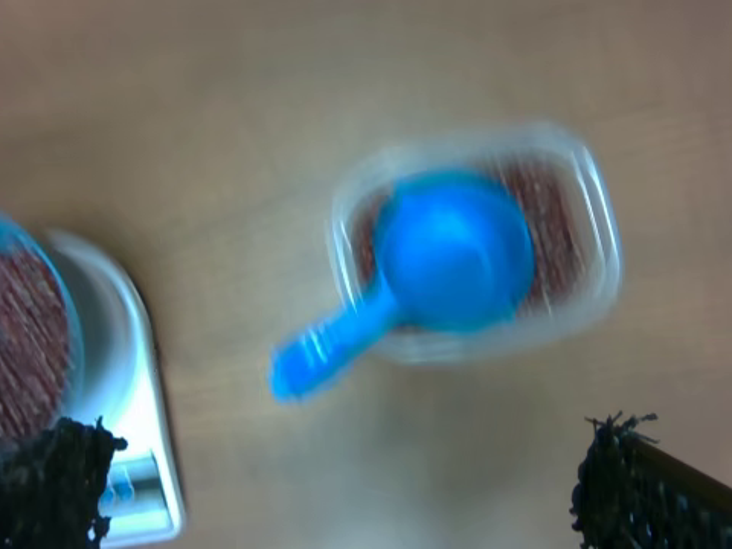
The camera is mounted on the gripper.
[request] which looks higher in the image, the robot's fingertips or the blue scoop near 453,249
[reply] the blue scoop near 453,249
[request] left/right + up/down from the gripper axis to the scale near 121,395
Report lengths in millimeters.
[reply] left 159, down 148
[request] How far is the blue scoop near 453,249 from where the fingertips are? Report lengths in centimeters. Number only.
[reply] 24.6
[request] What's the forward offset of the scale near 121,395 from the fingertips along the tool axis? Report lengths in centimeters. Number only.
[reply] 20.1
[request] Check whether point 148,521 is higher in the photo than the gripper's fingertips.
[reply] no
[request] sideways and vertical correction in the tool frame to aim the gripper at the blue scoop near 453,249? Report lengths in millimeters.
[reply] right 67, down 50
